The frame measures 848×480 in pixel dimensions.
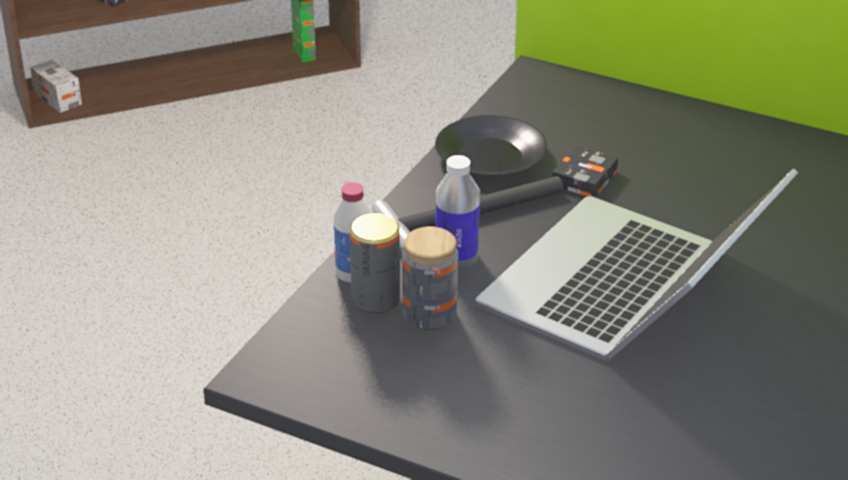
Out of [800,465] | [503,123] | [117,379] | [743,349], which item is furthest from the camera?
[117,379]

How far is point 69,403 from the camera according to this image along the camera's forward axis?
3.184 meters

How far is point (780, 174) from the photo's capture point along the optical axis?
2416mm

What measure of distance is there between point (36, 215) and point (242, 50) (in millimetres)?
871

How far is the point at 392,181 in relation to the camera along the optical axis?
12.590 ft

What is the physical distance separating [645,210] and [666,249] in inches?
4.54

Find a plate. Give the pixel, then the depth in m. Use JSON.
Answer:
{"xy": [492, 144], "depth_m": 2.476}

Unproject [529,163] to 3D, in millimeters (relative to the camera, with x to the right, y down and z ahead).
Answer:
(159, -115, 2408)

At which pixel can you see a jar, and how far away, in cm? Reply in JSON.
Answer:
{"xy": [429, 278], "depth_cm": 205.2}

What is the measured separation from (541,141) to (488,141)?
0.086 m

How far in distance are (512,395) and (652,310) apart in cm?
20.7

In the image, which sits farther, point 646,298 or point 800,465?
point 646,298

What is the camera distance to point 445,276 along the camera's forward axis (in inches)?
81.03

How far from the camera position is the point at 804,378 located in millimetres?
2032

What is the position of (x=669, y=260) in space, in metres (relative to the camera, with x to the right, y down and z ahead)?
(0.340, 0.028, 2.215)

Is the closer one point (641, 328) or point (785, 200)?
point (641, 328)

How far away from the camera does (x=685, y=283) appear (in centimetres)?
193.3

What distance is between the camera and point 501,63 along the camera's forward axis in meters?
4.307

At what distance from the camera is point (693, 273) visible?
1970mm
